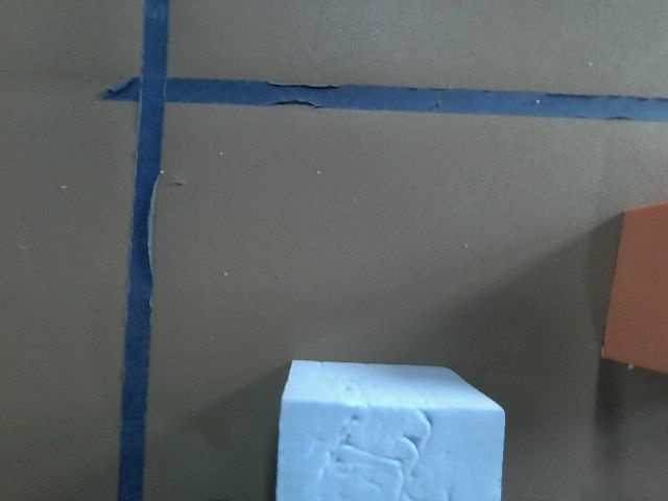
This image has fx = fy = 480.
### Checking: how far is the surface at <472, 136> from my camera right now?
About 193 mm

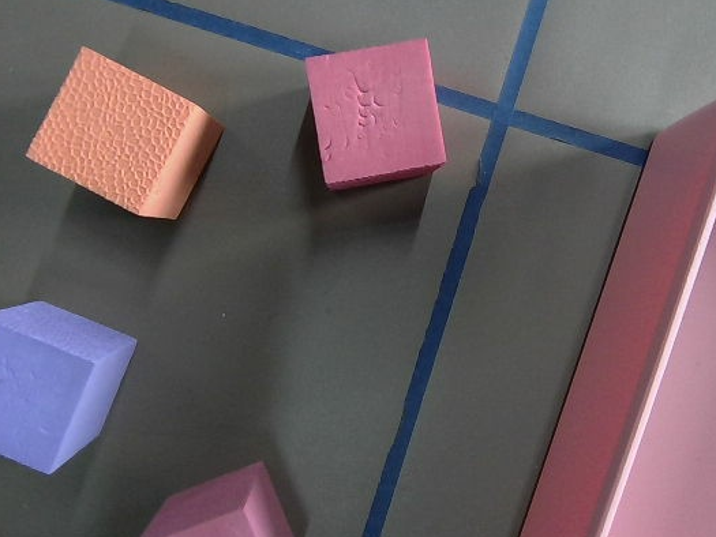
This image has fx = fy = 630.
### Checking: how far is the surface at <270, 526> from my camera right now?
About 338 mm

